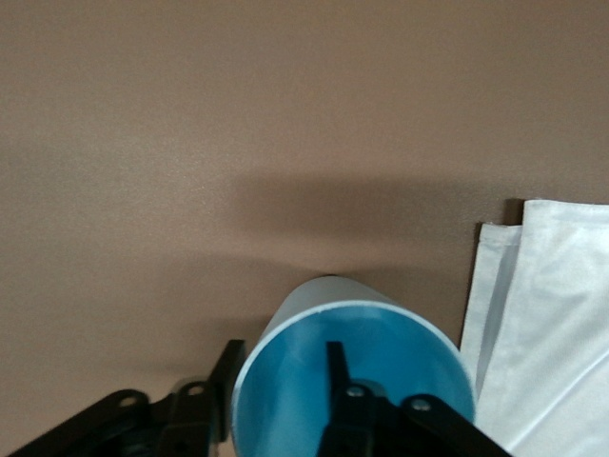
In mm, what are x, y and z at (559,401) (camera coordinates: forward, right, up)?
(201, 138, -93)

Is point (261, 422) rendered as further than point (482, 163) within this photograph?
No

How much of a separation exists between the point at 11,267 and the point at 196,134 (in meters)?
0.12

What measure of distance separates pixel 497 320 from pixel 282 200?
0.13 metres

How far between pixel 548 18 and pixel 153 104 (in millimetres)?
202

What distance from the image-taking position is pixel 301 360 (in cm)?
19.0

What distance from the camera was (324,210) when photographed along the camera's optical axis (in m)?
0.19

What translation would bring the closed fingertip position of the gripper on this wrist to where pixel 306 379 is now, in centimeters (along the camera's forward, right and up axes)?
(1.9, 1.0, -1.1)

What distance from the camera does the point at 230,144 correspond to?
7.28 inches

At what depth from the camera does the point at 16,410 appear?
0.636 ft

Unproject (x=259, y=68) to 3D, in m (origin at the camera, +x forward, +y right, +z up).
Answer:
(0.182, -0.024, 0.081)

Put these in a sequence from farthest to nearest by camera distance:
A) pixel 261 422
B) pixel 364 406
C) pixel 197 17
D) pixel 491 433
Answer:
pixel 491 433 → pixel 197 17 → pixel 261 422 → pixel 364 406

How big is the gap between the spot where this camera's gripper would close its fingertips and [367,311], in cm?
5.4

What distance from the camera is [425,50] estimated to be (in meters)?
0.18

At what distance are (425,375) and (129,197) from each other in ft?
0.53

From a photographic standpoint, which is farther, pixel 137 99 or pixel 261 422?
pixel 137 99

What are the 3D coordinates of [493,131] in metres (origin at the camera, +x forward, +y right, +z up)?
(0.188, 0.095, 0.052)

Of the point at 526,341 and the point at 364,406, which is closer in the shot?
the point at 364,406

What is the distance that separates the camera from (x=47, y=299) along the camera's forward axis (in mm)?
189

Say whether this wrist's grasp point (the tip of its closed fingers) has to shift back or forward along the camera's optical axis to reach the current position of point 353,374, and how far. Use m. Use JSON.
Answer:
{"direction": "forward", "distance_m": 0.027}

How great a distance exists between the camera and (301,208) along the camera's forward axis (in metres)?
0.19

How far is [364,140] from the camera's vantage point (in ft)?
0.61

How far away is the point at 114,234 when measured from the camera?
0.614 ft

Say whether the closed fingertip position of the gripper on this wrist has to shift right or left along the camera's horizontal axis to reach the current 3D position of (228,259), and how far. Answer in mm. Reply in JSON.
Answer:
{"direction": "left", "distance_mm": 30}

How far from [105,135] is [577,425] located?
0.969 feet

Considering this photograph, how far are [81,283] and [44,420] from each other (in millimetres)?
78

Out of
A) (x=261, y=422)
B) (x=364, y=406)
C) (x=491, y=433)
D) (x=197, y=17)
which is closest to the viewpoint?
(x=364, y=406)
